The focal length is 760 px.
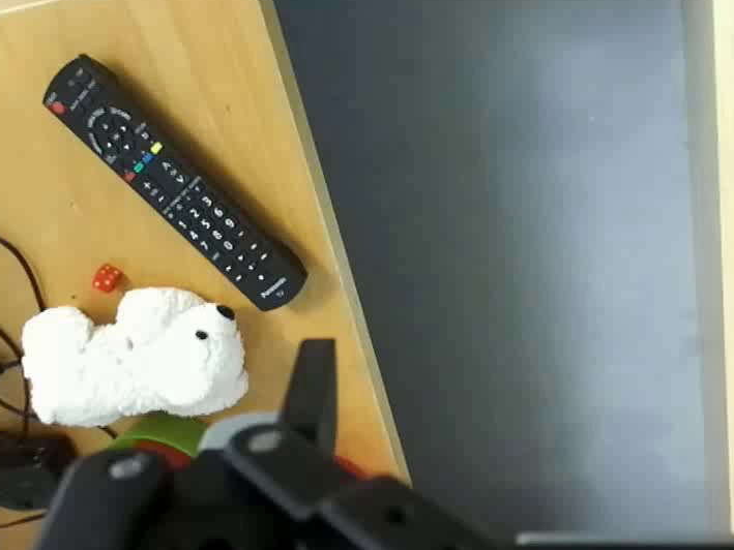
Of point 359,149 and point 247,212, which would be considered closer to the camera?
point 247,212

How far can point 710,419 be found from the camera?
2.538 feet

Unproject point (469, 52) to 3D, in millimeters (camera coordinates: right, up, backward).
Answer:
(96, 209, -712)

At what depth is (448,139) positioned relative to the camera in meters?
0.760

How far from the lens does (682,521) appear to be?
0.935 metres

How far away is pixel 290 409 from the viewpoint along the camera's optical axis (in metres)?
0.128

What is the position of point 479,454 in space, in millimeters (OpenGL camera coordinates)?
(143, -228, -956)

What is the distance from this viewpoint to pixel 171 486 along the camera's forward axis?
4.26 inches

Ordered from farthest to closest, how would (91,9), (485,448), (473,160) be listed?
(485,448), (473,160), (91,9)

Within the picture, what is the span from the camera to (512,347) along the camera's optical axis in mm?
865

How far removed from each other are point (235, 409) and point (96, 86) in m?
0.289

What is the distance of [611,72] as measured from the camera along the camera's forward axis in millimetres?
688

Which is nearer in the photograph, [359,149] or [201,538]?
[201,538]

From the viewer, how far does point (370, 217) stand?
825 mm

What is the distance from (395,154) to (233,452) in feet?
2.252

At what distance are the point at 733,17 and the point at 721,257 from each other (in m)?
0.185

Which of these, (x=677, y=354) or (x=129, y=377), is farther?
(x=677, y=354)

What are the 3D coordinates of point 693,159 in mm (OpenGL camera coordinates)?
(300, 106, -691)

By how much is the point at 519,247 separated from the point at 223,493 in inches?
28.10

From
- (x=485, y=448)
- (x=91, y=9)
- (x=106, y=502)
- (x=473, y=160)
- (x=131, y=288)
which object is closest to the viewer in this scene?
(x=106, y=502)

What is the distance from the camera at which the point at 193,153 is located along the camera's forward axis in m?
0.531

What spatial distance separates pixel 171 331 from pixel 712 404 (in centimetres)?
52.3

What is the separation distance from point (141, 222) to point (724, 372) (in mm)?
490
